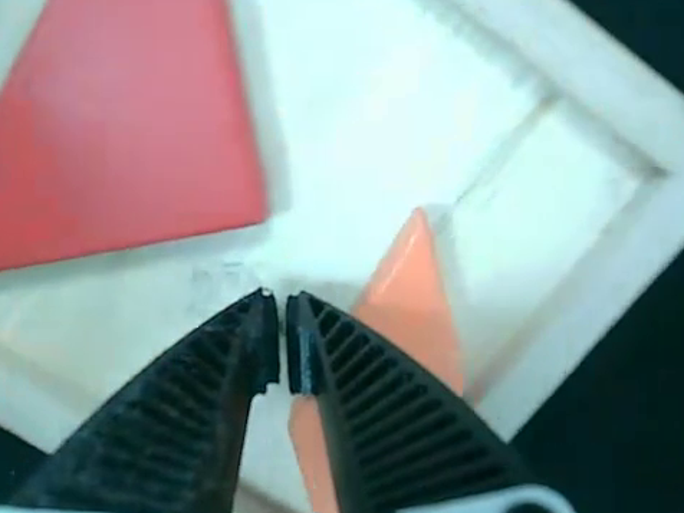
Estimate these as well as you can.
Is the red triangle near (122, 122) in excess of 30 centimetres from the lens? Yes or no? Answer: No.
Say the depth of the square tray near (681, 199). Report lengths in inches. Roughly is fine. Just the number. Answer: 5
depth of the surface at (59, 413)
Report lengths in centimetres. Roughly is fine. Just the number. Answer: 13
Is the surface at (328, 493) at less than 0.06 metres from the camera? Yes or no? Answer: No.
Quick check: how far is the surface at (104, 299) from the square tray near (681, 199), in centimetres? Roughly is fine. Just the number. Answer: 11
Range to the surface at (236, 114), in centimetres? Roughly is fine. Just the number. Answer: 11
